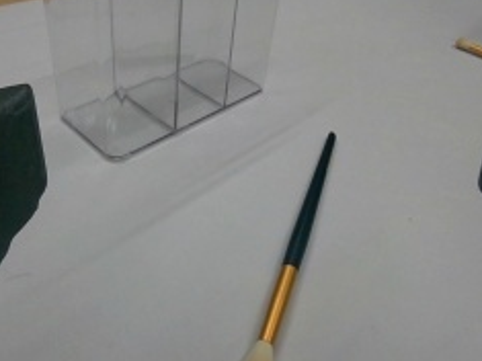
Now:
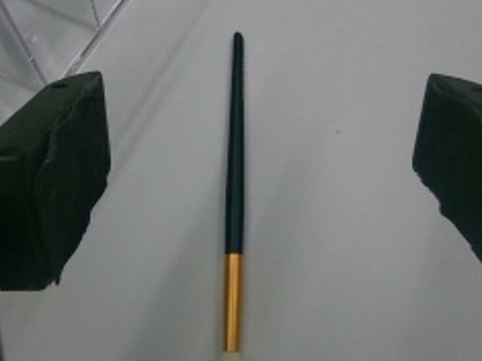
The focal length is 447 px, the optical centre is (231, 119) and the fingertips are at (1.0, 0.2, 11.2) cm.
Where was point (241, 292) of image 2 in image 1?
[290, 295]
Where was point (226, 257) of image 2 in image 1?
[282, 267]
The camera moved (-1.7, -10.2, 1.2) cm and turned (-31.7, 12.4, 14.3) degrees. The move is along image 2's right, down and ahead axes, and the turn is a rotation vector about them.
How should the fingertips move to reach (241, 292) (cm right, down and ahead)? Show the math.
In image 1: (290, 295)
Lens distortion: small
Without the rotation = (290, 295) rotated by (31.7, -12.4, -14.3) degrees = (200, 33)
Disparity in y = 33 - 292 = -259 px
Pixels from centre = 33 - 119 = -86 px
Depth = (focal length · move down - pixels from centre · move ahead) / disparity = (447 · (-10.2) - (-86) · 1.2) / (-259) = (-4559.4 - (-103.2)) / (-259) = -4456.2 / (-259) = 17.2 cm
Right of the camera = (x - centre x) · depth / focal length = (241 - 231) · 17.2 / 447 = 0.4 cm
Down from the camera = (y - centre y) · depth / focal length = (292 - 119) · 17.2 / 447 = 6.7 cm
Offset = (right, down, depth) - fingertips = (0.4, 6.7, 17.2) - (1.0, 0.2, 11.2) = (-0.6, 6.5, 6.0) cm
Between the fingers? no
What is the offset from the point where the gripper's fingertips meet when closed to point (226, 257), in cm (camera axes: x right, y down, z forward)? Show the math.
In image 1: (282, 267)
Lens distortion: small
Without the rotation = (282, 267) rotated by (31.7, -12.4, -14.3) degrees = (186, 10)
Disparity in y = 10 - 257 = -247 px
Pixels from centre = 10 - 119 = -109 px
Depth = (focal length · move down - pixels from centre · move ahead) / disparity = (447 · (-10.2) - (-109) · 1.2) / (-247) = (-4559.4 - (-130.8)) / (-247) = -4428.6 / (-247) = 17.9 cm
Right of the camera = (x - centre x) · depth / focal length = (226 - 231) · 17.9 / 447 = -0.2 cm
Down from the camera = (y - centre y) · depth / focal length = (257 - 119) · 17.9 / 447 = 5.5 cm
Offset = (right, down, depth) - fingertips = (-0.2, 5.5, 17.9) - (1.0, 0.2, 11.2) = (-1.2, 5.3, 6.7) cm
Between the fingers? no
